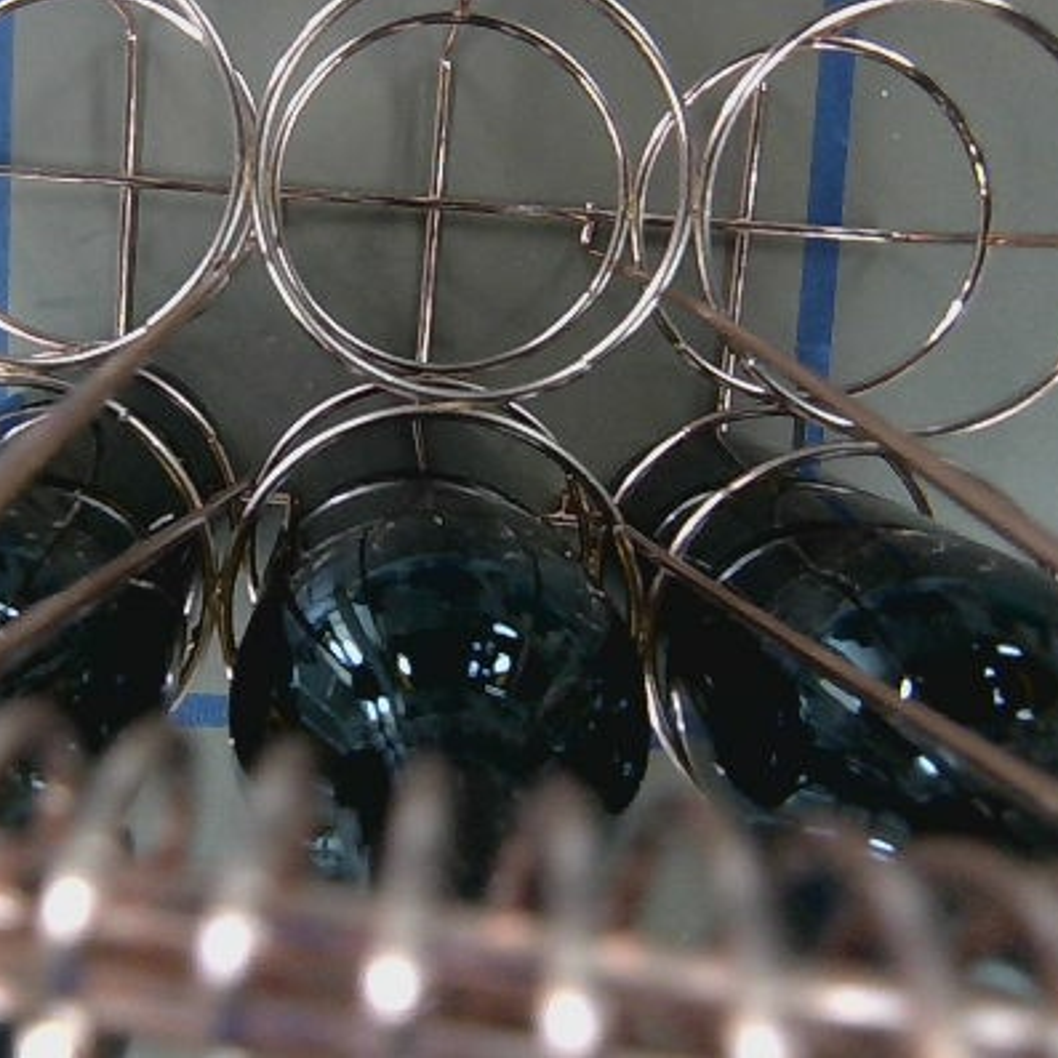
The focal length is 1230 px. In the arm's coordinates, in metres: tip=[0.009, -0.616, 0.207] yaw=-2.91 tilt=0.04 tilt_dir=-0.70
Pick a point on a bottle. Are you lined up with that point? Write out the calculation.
Bottle: pixel (427, 619)
Spot straight below the gripper: (429, 873)
Gap right in the image ~ 0.001 m
Gap up in the image ~ 0.026 m
Image right, in the arm's axes = (cos(yaw), sin(yaw)) = (cos(-2.91), sin(-2.91)) = (-0.973, -0.230)
Image up, in the arm's axes = (-sin(yaw), cos(yaw)) = (0.230, -0.973)
Move = gap right * image right + gap up * image up = 0.001 * (-0.973, -0.230) + 0.026 * (0.230, -0.973) = (0.005, -0.026) m
New position = tip + move = (0.009, -0.616) + (0.005, -0.026) = (0.014, -0.642) m
Length of the move = sqrt(0.005**2 + (-0.026)**2) = 0.026 m
Lined up (within 0.02 m)? 0.026 >= 0.02, so no
